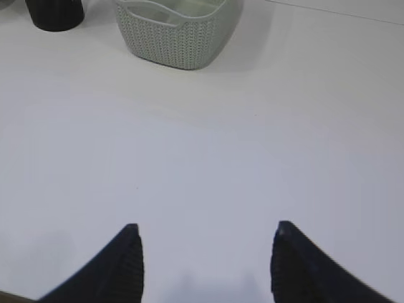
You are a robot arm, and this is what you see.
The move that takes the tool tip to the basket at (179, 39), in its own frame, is 2.7 cm left, 2.5 cm up and 37.9 cm forward.
